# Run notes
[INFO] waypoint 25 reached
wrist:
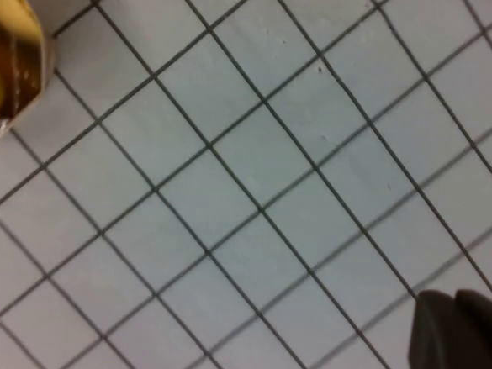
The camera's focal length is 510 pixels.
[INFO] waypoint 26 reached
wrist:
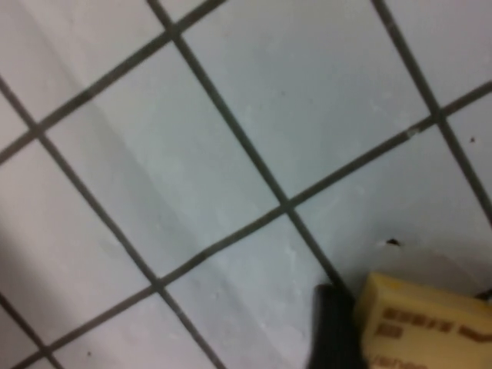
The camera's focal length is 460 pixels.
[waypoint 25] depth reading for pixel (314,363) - 32.1 centimetres
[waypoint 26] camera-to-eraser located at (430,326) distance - 11.5 centimetres
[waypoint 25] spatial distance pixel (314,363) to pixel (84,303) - 14.7 centimetres
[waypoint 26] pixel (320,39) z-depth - 11.4 centimetres
